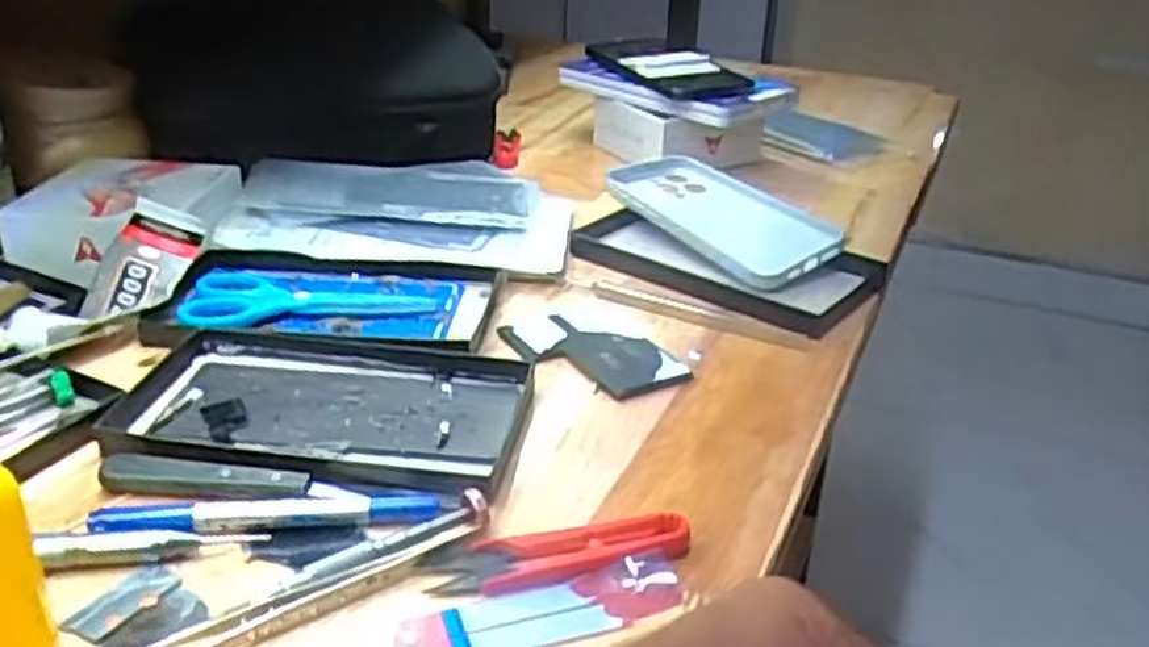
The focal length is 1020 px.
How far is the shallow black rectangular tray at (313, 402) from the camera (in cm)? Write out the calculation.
Edges: (119, 399), (518, 444)
Physical size across the line of sight ≈ 18.8 cm
Size in pixels = √((518 − 119)² + (444 − 399)²) = 402 px
Depth = focal length × physical size ÷ size in pixels = 1020 × 18.8 ÷ 402 = 47.7 cm
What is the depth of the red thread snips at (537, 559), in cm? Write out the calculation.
Edges: (421, 573), (686, 520)
Physical size across the line of sight ≈ 10.2 cm
Size in pixels = √((686 − 421)² + (573 − 520)²) = 270 px
Depth = focal length × physical size ÷ size in pixels = 1020 × 10.2 ÷ 270 = 38.5 cm
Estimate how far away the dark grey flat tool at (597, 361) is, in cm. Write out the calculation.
Edges: (496, 328), (688, 380)
Physical size across the line of sight ≈ 10.4 cm
Size in pixels = √((688 − 496)² + (380 − 328)²) = 199 px
Depth = focal length × physical size ÷ size in pixels = 1020 × 10.4 ÷ 199 = 53.3 cm
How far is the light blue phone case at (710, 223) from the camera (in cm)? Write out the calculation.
Edges: (613, 168), (816, 268)
Physical size across the line of sight ≈ 15.2 cm
Size in pixels = √((816 − 613)² + (268 − 168)²) = 226 px
Depth = focal length × physical size ÷ size in pixels = 1020 × 15.2 ÷ 226 = 68.6 cm
